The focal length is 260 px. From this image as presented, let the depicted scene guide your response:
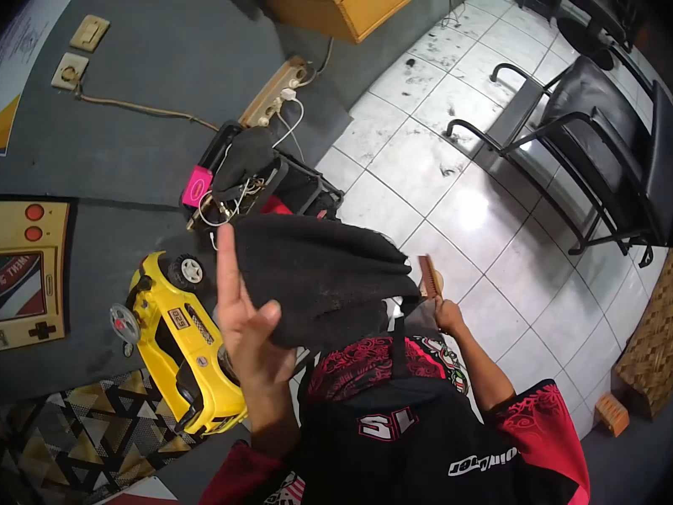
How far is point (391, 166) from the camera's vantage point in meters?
1.23

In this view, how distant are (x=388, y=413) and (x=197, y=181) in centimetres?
82.8

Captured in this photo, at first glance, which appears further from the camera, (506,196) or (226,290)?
(506,196)

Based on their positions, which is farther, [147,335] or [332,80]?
[332,80]

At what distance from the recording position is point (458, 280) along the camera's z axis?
1.11 metres

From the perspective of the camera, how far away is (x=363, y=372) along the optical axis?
391 millimetres

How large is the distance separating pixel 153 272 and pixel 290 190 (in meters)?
0.63

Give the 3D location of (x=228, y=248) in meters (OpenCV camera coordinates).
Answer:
(-0.089, -0.003, 0.201)

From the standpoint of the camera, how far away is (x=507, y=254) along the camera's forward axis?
3.383 feet

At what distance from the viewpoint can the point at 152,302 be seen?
72.5 cm

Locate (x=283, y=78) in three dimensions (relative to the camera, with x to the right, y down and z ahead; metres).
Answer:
(-0.178, -0.602, 0.730)

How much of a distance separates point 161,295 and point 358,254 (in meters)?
0.70

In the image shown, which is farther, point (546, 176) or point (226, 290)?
point (546, 176)

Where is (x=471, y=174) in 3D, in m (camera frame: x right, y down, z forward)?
(0.658, -0.380, 1.093)

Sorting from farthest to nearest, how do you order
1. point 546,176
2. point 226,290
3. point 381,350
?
point 546,176 > point 381,350 > point 226,290

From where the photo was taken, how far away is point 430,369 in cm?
37.9

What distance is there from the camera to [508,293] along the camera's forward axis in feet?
3.35

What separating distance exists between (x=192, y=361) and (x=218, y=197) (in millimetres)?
519

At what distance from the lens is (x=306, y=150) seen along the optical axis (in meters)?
1.16

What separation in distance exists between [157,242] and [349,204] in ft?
2.99

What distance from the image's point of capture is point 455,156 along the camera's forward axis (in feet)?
3.63

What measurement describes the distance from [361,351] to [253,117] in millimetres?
791

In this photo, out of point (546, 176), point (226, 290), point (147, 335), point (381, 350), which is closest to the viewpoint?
point (226, 290)
